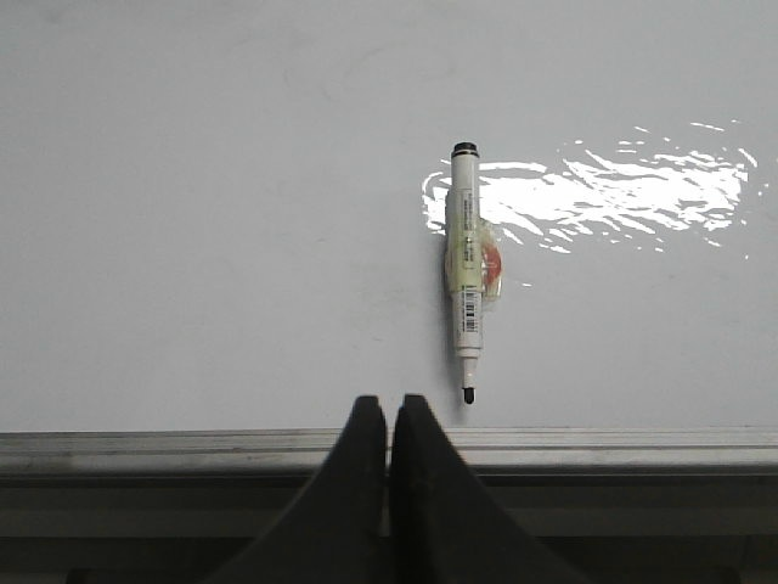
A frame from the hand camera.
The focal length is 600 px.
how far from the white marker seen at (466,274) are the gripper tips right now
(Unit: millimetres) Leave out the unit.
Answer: 190
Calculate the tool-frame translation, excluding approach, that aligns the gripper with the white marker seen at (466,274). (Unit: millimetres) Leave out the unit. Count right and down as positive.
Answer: 41, 37
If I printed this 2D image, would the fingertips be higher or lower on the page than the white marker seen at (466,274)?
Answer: lower
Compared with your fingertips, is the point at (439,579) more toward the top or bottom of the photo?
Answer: bottom
